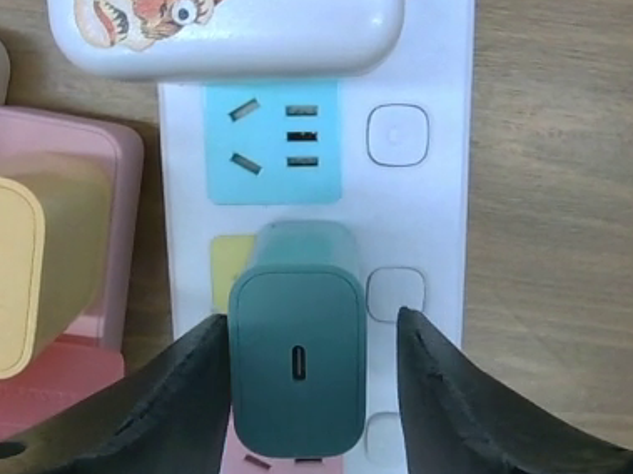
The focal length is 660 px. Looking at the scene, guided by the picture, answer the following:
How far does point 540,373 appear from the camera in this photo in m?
0.21

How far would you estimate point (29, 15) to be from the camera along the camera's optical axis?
0.18 m

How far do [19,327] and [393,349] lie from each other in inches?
3.57

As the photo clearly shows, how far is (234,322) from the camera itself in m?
0.13

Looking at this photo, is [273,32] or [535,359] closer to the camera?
[273,32]

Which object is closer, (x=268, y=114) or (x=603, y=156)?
(x=268, y=114)

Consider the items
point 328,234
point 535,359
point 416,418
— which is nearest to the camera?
point 416,418

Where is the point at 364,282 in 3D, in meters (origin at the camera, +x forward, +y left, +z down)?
(0.171, -0.013, 0.012)

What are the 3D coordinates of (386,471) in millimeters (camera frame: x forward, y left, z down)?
(182, -20, 65)

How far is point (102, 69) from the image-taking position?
100 mm

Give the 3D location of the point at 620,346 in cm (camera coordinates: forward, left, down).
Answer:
(20.6, -9.7, 3.5)

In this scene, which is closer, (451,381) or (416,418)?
(451,381)

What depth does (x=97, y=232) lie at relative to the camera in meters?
0.16

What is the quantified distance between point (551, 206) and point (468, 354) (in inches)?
2.08

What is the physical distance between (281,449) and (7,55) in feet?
0.43

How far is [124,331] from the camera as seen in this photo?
8.09 inches

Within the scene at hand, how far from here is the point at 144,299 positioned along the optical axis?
0.665ft

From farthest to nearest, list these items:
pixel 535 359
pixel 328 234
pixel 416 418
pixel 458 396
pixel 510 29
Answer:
pixel 535 359 → pixel 510 29 → pixel 328 234 → pixel 416 418 → pixel 458 396

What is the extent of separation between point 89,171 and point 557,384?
15.4 cm

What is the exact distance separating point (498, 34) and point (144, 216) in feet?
0.38

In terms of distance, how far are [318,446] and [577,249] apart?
110 mm

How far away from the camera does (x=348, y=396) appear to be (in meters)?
0.13

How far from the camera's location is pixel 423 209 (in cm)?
16.6
